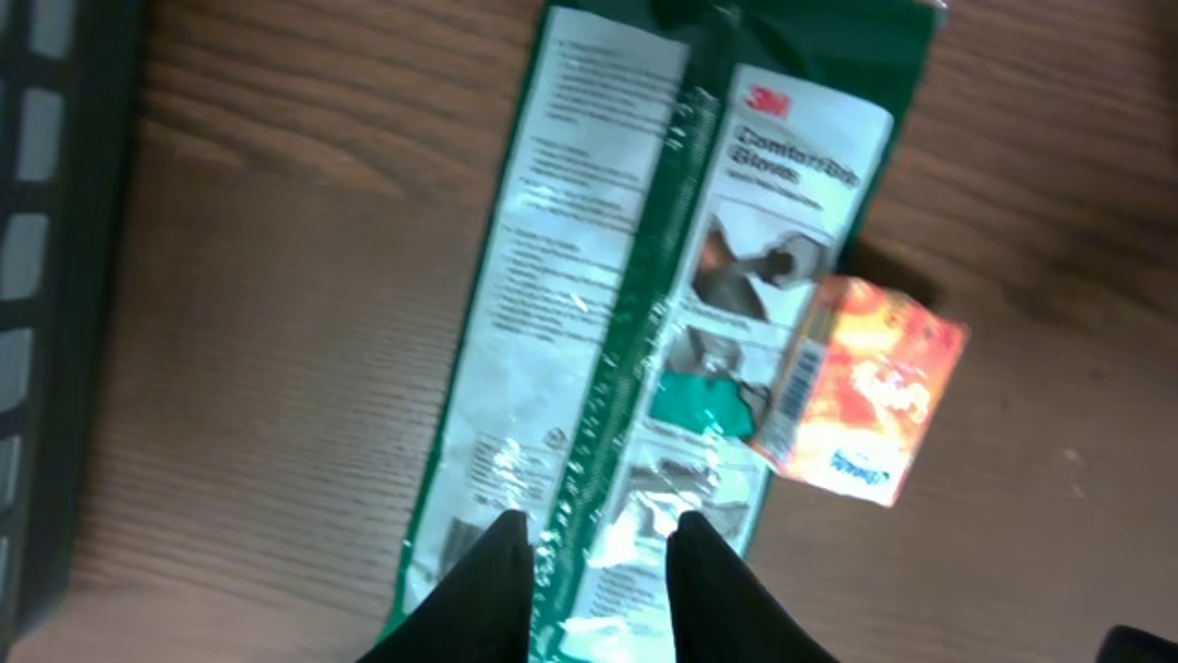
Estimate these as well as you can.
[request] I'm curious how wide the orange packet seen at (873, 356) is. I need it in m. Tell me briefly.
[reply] Probably around 0.057 m.
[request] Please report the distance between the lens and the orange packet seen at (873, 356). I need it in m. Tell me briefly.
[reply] Around 0.211 m.
